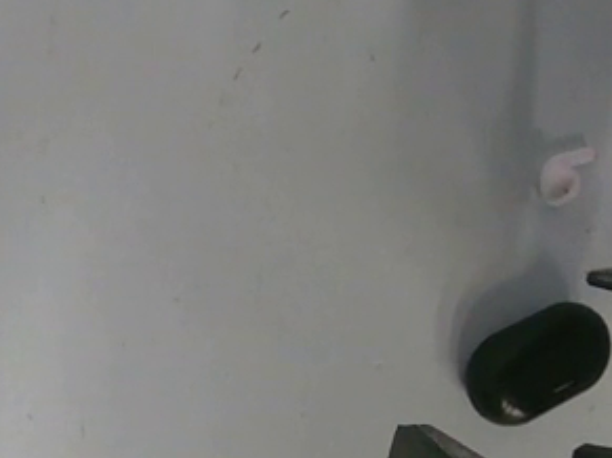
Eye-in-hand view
I want to know how far the point at [93, 433] is from the camera. (Unit: inches) -> I'd estimate 11.8 inches.
Distance to the point at [531, 120] exceeds distance to the point at [139, 103] by how much (inches)? -> The point at [531, 120] sits 3.3 inches further back.
quick q: the point at [175, 448] under 20 inches from the cam? -> yes
the point at [516, 385] or the point at [91, 15] nearer to camera -> The point at [91, 15] is closest.
Quick check: how far is the point at [139, 103] from the point at [93, 433] (inches)? -> They're about 4.4 inches apart.
Is the point at [470, 133] more distant from the camera than 24 inches? -> no
How far does the point at [470, 133] sit from the point at [516, 385] (inches)? -> Around 4.0 inches.
Checking: how far is the point at [531, 120] from the point at [175, 448] (inches)? -> Estimated: 7.6 inches.
